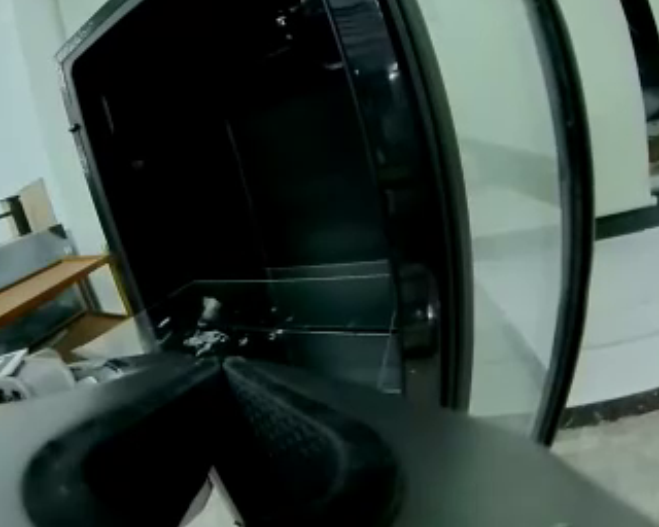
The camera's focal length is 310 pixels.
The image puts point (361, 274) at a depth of 61 cm.
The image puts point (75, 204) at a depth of 87 cm.
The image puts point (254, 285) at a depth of 60 cm.
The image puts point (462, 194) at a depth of 17 cm.
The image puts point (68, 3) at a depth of 66 cm.
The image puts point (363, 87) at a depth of 16 cm.
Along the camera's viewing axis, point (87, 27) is 21 cm out.
